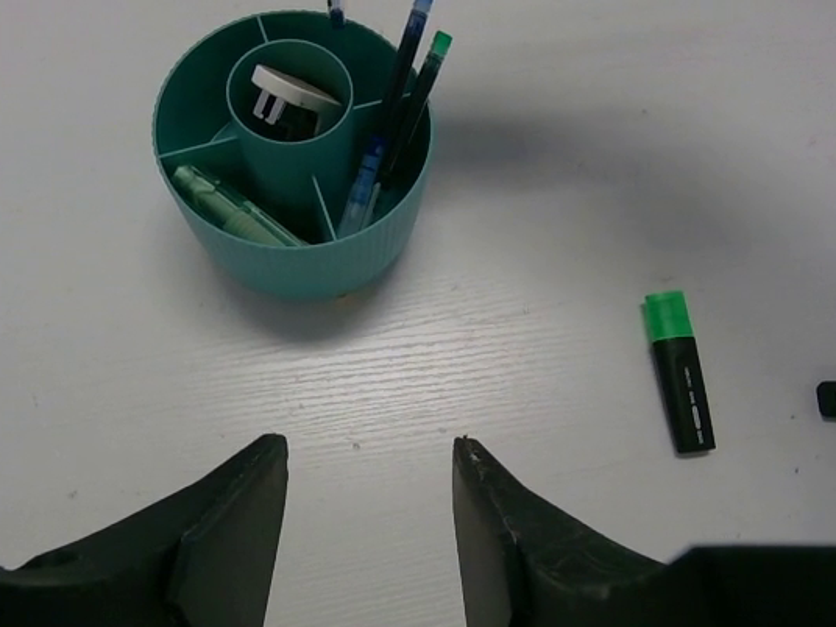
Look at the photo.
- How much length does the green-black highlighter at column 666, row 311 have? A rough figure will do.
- Around 10 centimeters long.
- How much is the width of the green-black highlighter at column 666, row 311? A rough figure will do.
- Around 3 centimeters across.
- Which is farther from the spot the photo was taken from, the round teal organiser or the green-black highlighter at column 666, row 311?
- The green-black highlighter, it's more distant.
